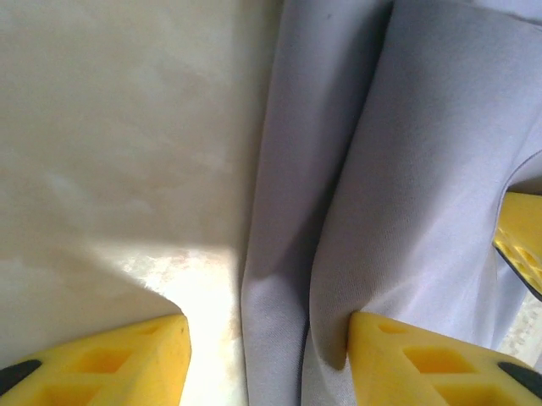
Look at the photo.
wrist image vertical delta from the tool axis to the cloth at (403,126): up by 0.054 metres
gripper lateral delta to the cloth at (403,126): right by 0.033 metres
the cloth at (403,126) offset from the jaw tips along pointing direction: 0.013 metres
